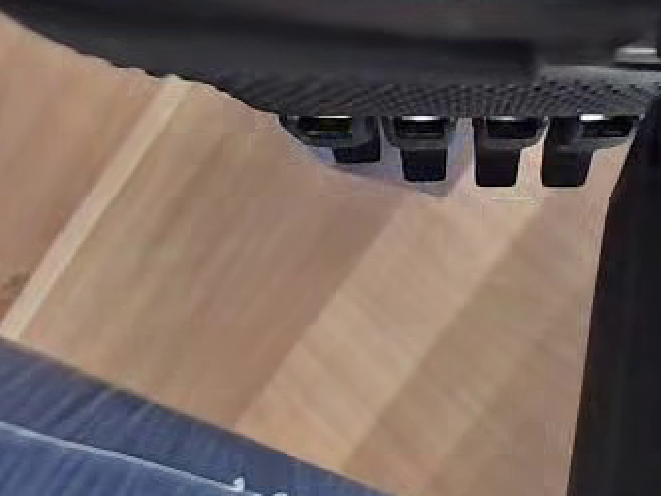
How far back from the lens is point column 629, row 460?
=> 63 mm
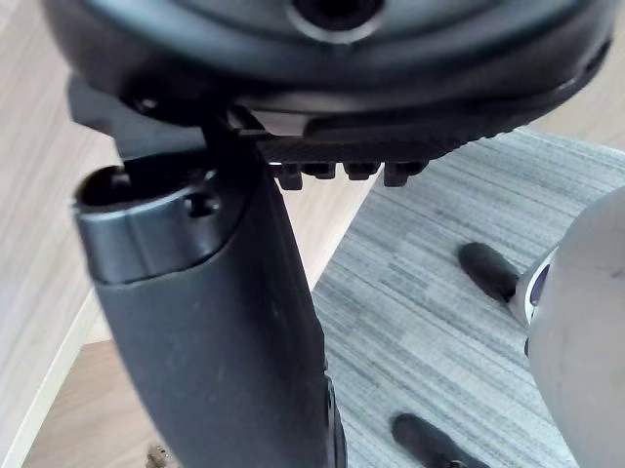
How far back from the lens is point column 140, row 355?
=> 53 mm
